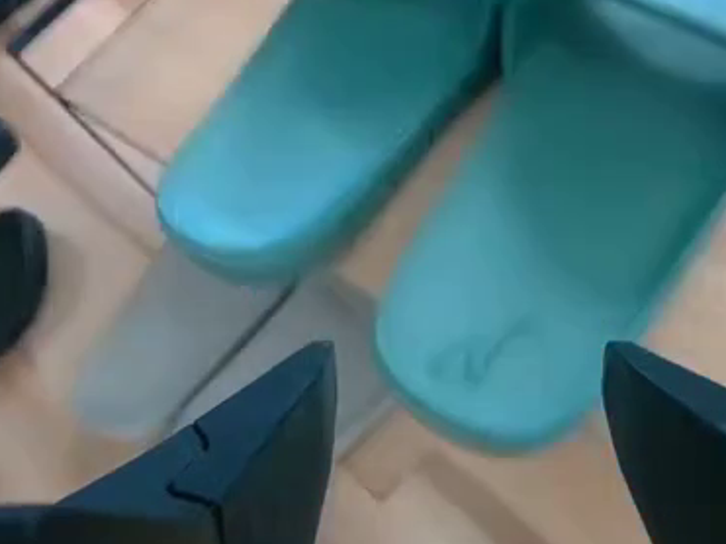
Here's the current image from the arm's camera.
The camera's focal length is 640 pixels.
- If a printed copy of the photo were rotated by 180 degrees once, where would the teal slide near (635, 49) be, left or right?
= left
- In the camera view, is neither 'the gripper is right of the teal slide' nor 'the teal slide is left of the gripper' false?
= no
